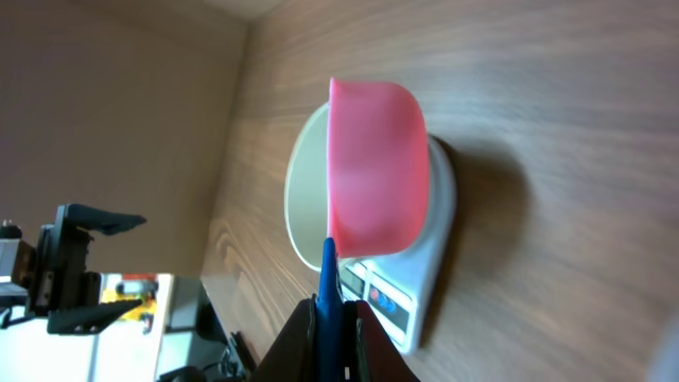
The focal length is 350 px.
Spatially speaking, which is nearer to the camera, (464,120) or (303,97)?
(464,120)

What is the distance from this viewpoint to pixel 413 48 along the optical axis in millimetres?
406

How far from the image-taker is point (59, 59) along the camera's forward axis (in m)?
0.787

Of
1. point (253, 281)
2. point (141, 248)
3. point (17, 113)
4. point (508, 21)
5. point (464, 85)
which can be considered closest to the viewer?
point (508, 21)

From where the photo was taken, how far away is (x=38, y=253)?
363 millimetres

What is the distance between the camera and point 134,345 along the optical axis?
2.259 meters

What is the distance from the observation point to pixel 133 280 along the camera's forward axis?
215.1cm

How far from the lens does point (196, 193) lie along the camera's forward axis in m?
1.010

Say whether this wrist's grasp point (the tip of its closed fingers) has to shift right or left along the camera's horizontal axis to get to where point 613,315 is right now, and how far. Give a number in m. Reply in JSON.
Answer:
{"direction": "right", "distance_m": 0.180}

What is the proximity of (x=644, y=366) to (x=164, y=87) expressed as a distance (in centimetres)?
102.0

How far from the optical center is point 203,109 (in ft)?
3.166

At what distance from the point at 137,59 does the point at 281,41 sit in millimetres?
397

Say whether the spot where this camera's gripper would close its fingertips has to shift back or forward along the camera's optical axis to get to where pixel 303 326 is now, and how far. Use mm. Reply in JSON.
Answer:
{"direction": "back", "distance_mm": 19}

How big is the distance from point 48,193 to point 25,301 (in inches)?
24.47

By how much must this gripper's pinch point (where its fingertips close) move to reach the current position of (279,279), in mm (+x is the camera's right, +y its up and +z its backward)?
(-101, -126, -525)

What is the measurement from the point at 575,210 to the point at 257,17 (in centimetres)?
89.9

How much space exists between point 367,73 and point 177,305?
8.027 feet

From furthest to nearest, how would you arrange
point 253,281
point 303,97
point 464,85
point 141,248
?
point 141,248 → point 253,281 → point 303,97 → point 464,85

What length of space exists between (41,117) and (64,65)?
0.432 ft

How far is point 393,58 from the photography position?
435 mm

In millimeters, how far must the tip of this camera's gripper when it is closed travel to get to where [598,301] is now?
225

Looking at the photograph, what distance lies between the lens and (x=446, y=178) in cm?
32.0

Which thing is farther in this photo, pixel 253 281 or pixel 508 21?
pixel 253 281

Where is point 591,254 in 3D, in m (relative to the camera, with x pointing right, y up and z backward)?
(0.177, -0.044, -0.235)

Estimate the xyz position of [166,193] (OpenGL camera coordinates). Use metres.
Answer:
(-0.479, -0.009, -0.968)

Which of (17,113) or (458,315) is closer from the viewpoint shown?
(458,315)

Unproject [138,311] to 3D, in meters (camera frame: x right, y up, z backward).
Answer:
(-1.282, -0.787, -2.216)
